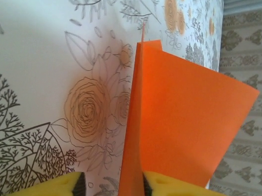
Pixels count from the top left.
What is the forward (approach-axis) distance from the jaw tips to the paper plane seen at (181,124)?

About 0.024 m

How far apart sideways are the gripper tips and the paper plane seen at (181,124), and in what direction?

Right by 0.039 m

